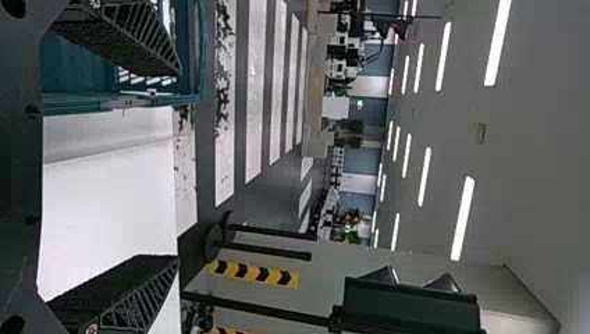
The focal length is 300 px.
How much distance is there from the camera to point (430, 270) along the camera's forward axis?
9.009 ft

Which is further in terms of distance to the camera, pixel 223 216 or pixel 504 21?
pixel 504 21

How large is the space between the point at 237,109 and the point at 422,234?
4.73 metres

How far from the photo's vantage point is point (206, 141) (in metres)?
2.40

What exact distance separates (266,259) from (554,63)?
2989 millimetres

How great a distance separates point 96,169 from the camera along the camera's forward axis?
1.541 feet

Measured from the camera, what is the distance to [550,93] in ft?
8.21

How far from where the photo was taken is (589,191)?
6.576 ft

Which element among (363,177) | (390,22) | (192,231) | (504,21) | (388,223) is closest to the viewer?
(192,231)

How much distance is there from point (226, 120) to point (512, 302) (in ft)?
9.12

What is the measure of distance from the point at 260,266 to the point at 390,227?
308.96 inches

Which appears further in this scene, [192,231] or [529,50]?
[529,50]

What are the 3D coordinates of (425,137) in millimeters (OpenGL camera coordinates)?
(2908, 639, -6740)

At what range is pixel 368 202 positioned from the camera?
47.402ft

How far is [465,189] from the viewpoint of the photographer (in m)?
3.99

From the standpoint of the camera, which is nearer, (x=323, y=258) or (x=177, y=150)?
(x=177, y=150)

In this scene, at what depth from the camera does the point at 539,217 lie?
247.8 centimetres

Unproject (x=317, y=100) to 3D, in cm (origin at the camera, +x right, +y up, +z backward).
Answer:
(56.5, 160.6, -749.8)

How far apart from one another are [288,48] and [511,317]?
4.15m

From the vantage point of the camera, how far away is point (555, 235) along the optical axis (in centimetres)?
226.1

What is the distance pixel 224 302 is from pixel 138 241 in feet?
4.44

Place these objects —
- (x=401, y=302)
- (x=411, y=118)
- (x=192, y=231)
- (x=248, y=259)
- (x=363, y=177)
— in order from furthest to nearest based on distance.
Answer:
(x=363, y=177) → (x=411, y=118) → (x=248, y=259) → (x=192, y=231) → (x=401, y=302)

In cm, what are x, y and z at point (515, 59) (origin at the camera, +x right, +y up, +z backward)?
(229.9, 111.2, -311.7)
